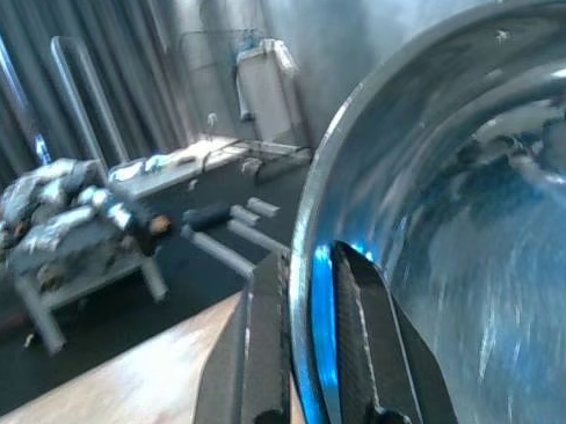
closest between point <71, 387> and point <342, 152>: point <342, 152>
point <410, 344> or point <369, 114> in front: point <410, 344>
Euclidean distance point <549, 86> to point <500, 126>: 17 millimetres
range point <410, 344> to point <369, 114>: 53 millimetres
